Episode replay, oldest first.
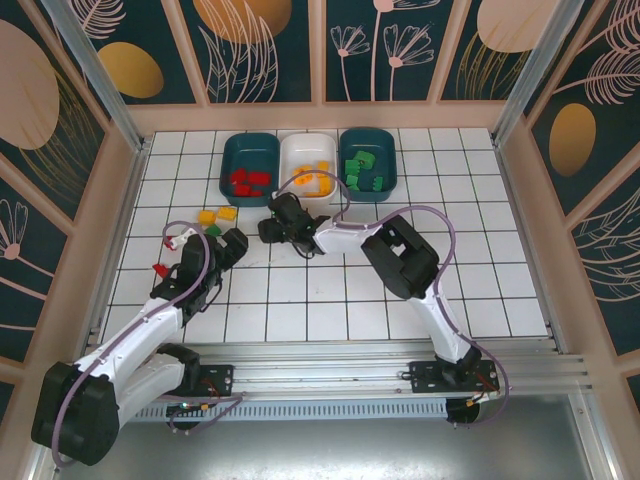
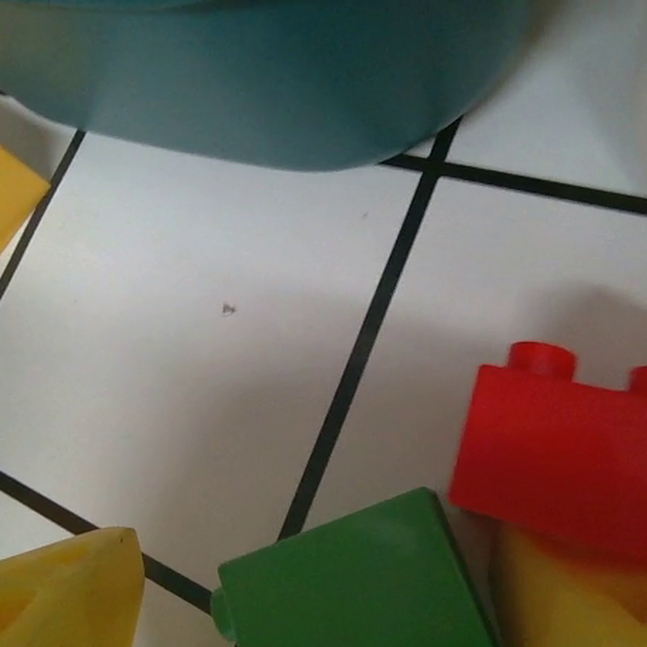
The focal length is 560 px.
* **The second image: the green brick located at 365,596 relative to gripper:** right 0.8 cm, down 0.0 cm and back 0.8 cm
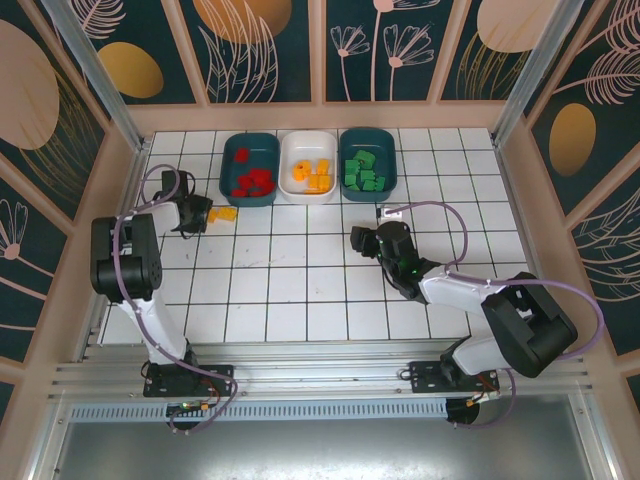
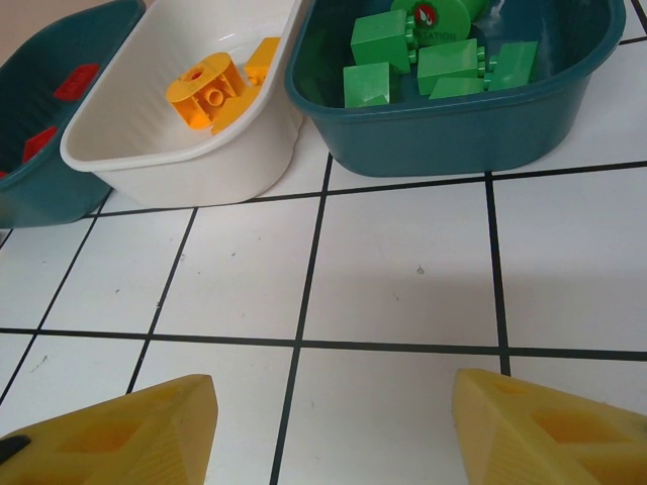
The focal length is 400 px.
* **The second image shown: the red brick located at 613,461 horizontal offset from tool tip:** right 3.6 cm
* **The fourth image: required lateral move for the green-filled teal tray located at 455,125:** right
